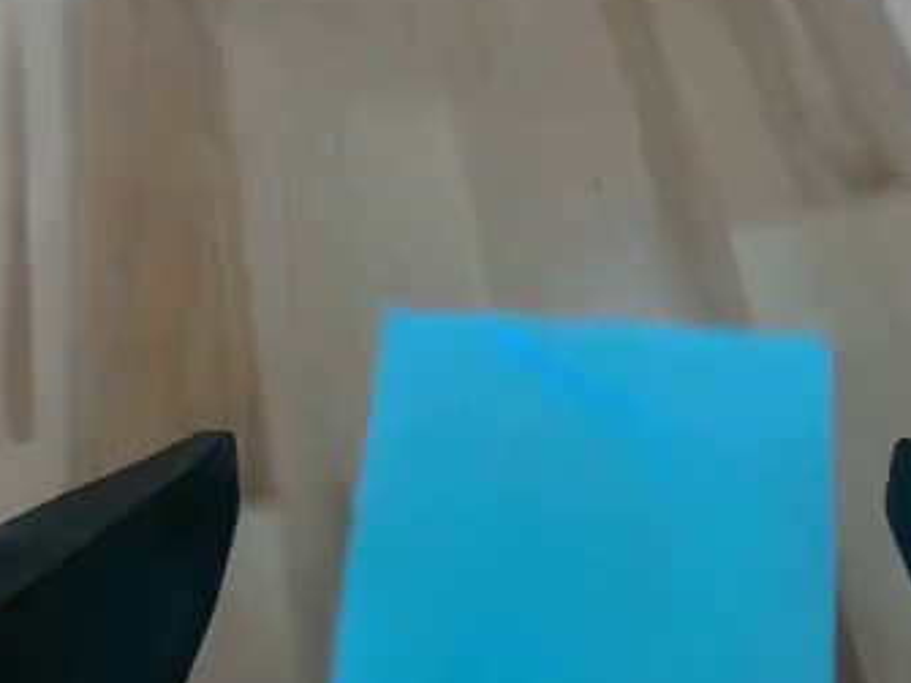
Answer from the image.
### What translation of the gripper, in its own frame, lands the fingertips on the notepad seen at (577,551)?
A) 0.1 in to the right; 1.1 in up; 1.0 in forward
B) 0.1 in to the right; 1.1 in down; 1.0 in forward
B)

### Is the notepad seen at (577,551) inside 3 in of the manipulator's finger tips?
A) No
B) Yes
B)

